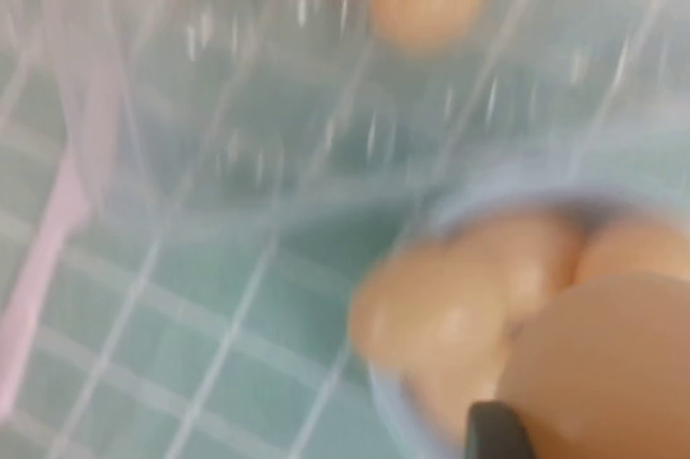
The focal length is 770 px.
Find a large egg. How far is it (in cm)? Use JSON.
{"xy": [428, 310], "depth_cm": 23.3}
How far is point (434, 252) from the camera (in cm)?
23.9
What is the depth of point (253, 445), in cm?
32.1
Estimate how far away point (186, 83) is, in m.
0.332
